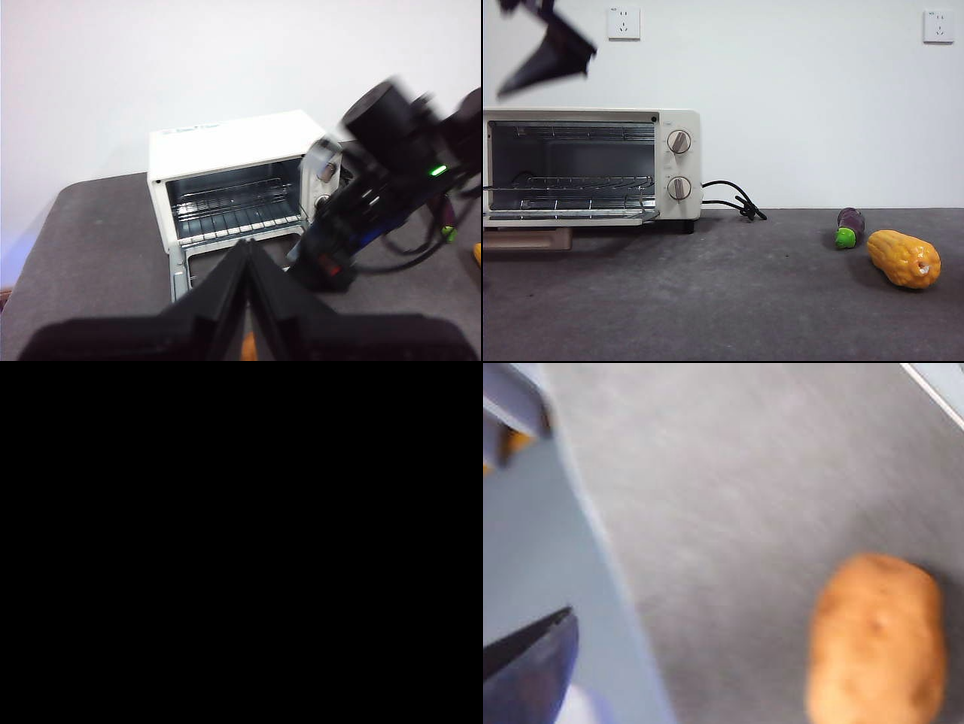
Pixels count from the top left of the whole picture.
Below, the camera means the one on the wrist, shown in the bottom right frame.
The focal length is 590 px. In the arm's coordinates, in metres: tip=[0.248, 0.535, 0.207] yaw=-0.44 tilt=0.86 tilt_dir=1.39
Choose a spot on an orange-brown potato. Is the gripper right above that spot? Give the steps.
Orange-brown potato: at (877, 652)
Spot straight below the gripper: (883, 706)
Error right in the picture ≈ 0.000 m
Error up in the picture ≈ 0.021 m
Picture right, in the arm's axes = (cos(yaw), sin(yaw)) = (cos(-0.44), sin(-0.44)) = (0.905, -0.426)
Picture up, in the arm's axes = (-sin(yaw), cos(yaw)) = (0.426, 0.905)
Move = error right × picture right + error up × picture up = 0.000 × (0.905, -0.426) + 0.021 × (0.426, 0.905) = (0.009, 0.019) m
Goal = tip + move = (0.248, 0.535) + (0.009, 0.019) = (0.257, 0.554) m
Distance to move = √(0.009² + 0.019²) = 0.021 m
Lined up (within 0.02 m)? 0.021 ≥ 0.02, so no
